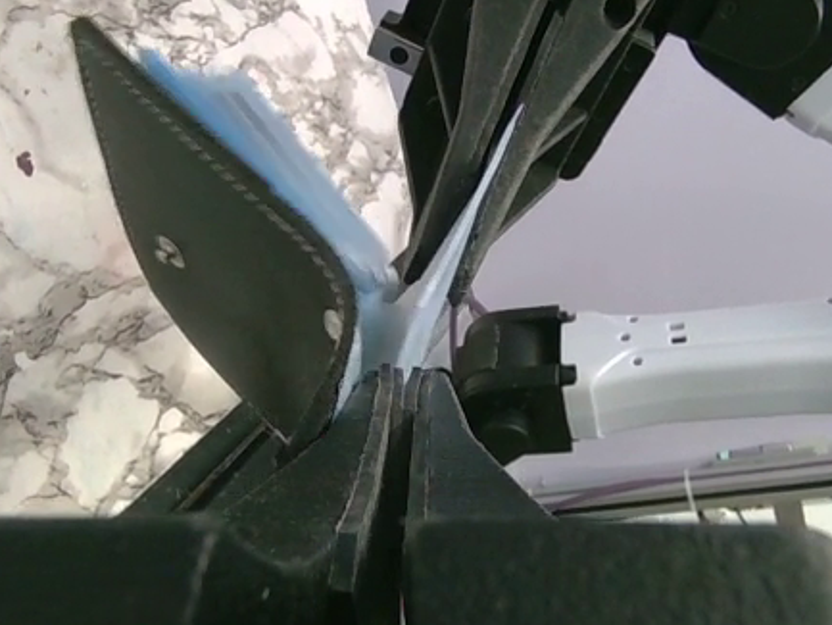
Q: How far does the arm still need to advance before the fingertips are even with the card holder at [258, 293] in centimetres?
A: Still 0.7 cm.
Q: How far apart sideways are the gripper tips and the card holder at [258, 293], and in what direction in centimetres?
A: 2.7 cm left, approximately.
